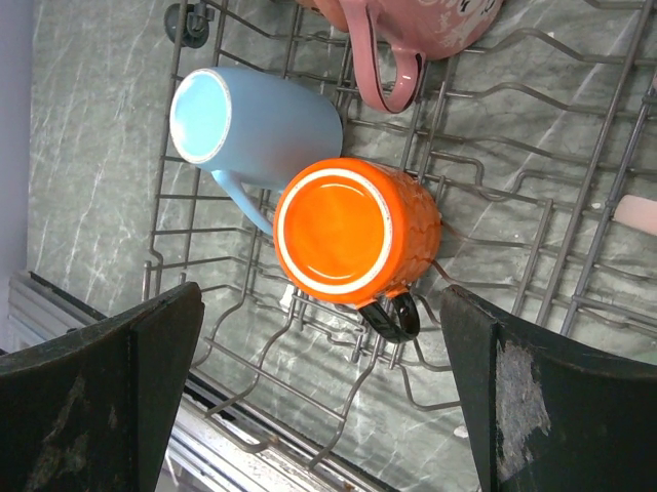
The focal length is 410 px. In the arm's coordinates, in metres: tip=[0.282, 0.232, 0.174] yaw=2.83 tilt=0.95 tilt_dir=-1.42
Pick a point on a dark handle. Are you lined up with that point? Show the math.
Dark handle: pixel (395, 333)
Where the gripper would land, going straight down: (409, 266)
Gap right in the picture ≈ -0.015 m
Gap up in the picture ≈ -0.045 m
Picture right, in the arm's axes = (cos(yaw), sin(yaw)) = (cos(2.83), sin(2.83)) = (-0.952, 0.307)
Picture up, in the arm's axes = (-sin(yaw), cos(yaw)) = (-0.307, -0.952)
Move = gap right × picture right + gap up × picture up = -0.015 × (-0.952, 0.307) + (-0.045) × (-0.307, -0.952) = (0.028, 0.038) m
Goal = tip + move = (0.282, 0.232) + (0.028, 0.038) = (0.310, 0.270) m
Length of the move = √(0.028² + 0.038²) = 0.047 m
Lined up (within 0.02 m)? 0.047 ≥ 0.02, so no
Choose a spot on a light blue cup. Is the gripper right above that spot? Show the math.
Light blue cup: pixel (247, 125)
Where the gripper would land, going straight down: (409, 266)
Gap right in the picture ≈ -0.093 m
Gap up in the picture ≈ 0.080 m
Picture right, in the arm's axes = (cos(yaw), sin(yaw)) = (cos(2.83), sin(2.83)) = (-0.952, 0.307)
Picture up, in the arm's axes = (-sin(yaw), cos(yaw)) = (-0.307, -0.952)
Move = gap right × picture right + gap up × picture up = -0.093 × (-0.952, 0.307) + 0.080 × (-0.307, -0.952) = (0.064, -0.105) m
Goal = tip + move = (0.282, 0.232) + (0.064, -0.105) = (0.346, 0.127) m
Length of the move = √(0.064² + (-0.105)²) = 0.123 m
Lined up (within 0.02 m)? 0.123 ≥ 0.02, so no
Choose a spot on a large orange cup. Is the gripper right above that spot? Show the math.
Large orange cup: pixel (356, 224)
Where the gripper would land, going straight down: (409, 266)
Gap right in the picture ≈ -0.026 m
Gap up in the picture ≈ 0.022 m
Picture right, in the arm's axes = (cos(yaw), sin(yaw)) = (cos(2.83), sin(2.83)) = (-0.952, 0.307)
Picture up, in the arm's axes = (-sin(yaw), cos(yaw)) = (-0.307, -0.952)
Move = gap right × picture right + gap up × picture up = -0.026 × (-0.952, 0.307) + 0.022 × (-0.307, -0.952) = (0.018, -0.029) m
Goal = tip + move = (0.282, 0.232) + (0.018, -0.029) = (0.300, 0.203) m
Length of the move = √(0.018² + (-0.029)²) = 0.034 m
Lined up (within 0.02 m)? 0.034 ≥ 0.02, so no
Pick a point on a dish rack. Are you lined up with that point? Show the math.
Dish rack: pixel (528, 146)
Where the gripper would land, going straight down: (409, 266)
Gap right in the picture ≈ 0.050 m
Gap up in the picture ≈ 0.069 m
Picture right, in the arm's axes = (cos(yaw), sin(yaw)) = (cos(2.83), sin(2.83)) = (-0.952, 0.307)
Picture up, in the arm's axes = (-sin(yaw), cos(yaw)) = (-0.307, -0.952)
Move = gap right × picture right + gap up × picture up = 0.050 × (-0.952, 0.307) + 0.069 × (-0.307, -0.952) = (-0.069, -0.050) m
Goal = tip + move = (0.282, 0.232) + (-0.069, -0.050) = (0.213, 0.182) m
Length of the move = √((-0.069)² + (-0.050)²) = 0.085 m
Lined up (within 0.02 m)? 0.085 ≥ 0.02, so no
